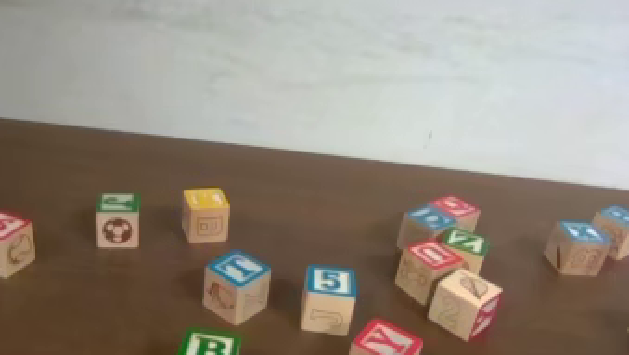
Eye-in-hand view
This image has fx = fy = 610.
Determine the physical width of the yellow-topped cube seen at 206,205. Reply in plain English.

Maybe 35 mm.

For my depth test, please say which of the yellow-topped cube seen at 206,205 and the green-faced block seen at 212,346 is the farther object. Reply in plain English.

Probably the yellow-topped cube.

